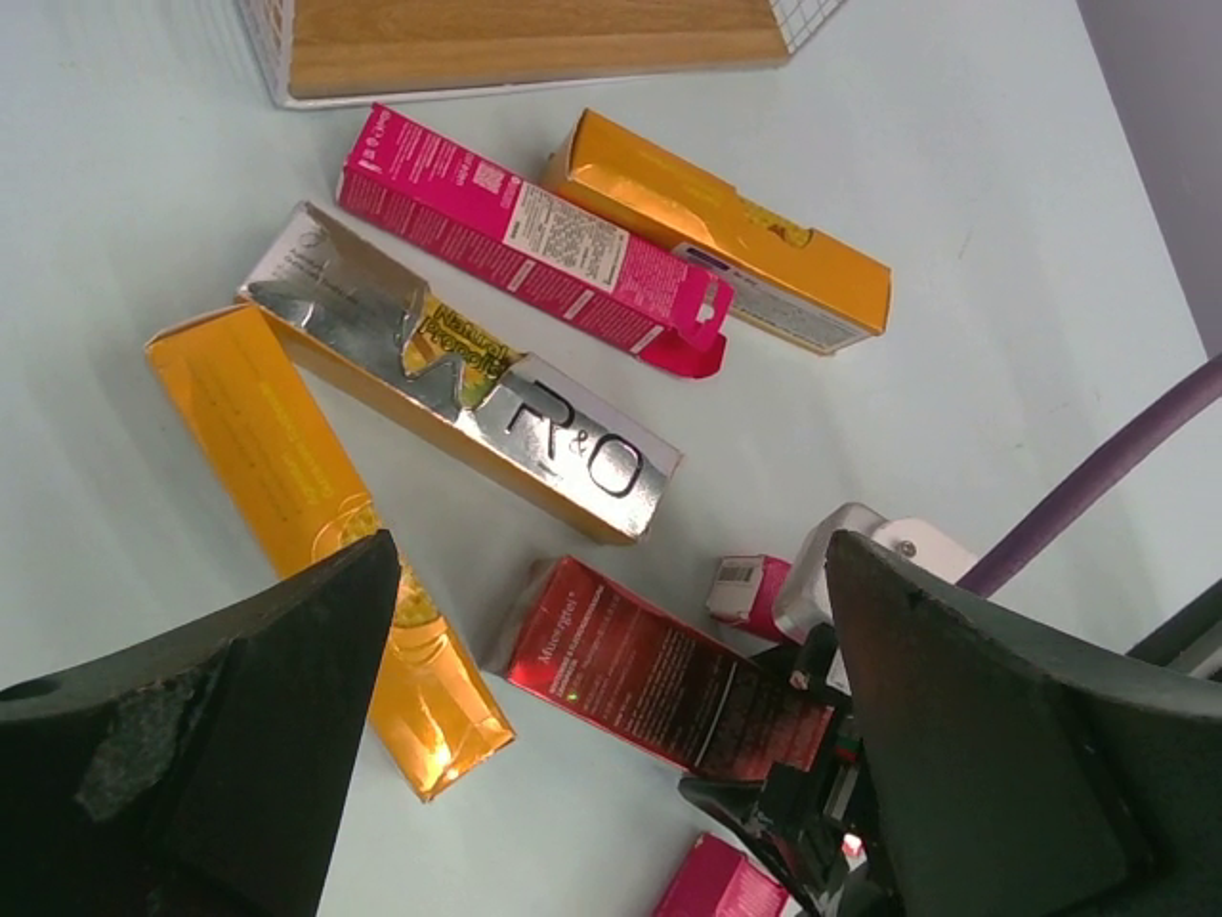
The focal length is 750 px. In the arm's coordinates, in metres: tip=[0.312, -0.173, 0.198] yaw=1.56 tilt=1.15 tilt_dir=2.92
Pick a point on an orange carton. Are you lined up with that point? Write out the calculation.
Orange carton: pixel (325, 516)
Going straight down, the gripper lands at: (428, 594)
Offset right in the image ≈ -0.046 m
Offset up in the image ≈ 0.024 m
Image right, in the arm's axes = (cos(yaw), sin(yaw)) = (cos(1.56), sin(1.56)) = (0.011, 1.000)
Image up, in the arm's axes = (-sin(yaw), cos(yaw)) = (-1.000, 0.011)
Move = offset right · image right + offset up · image up = -0.046 · (0.011, 1.000) + 0.024 · (-1.000, 0.011) = (-0.025, -0.046) m
New position = tip + move = (0.312, -0.173) + (-0.025, -0.046) = (0.287, -0.219) m
Distance to move = √((-0.025)² + (-0.046)²) = 0.052 m
Lined up (within 0.02 m)? 0.052 ≥ 0.02, so no
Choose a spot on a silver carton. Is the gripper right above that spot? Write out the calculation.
Silver carton: pixel (461, 392)
Going straight down, the gripper lands at: (428, 594)
Offset right in the image ≈ 0.001 m
Offset up in the image ≈ 0.077 m
Image right, in the arm's axes = (cos(yaw), sin(yaw)) = (cos(1.56), sin(1.56)) = (0.011, 1.000)
Image up, in the arm's axes = (-sin(yaw), cos(yaw)) = (-1.000, 0.011)
Move = offset right · image right + offset up · image up = 0.001 · (0.011, 1.000) + 0.077 · (-1.000, 0.011) = (-0.077, 0.002) m
New position = tip + move = (0.312, -0.173) + (-0.077, 0.002) = (0.235, -0.171) m
Distance to move = √((-0.077)² + 0.002²) = 0.077 m
Lined up (within 0.02 m)? 0.077 ≥ 0.02, so no
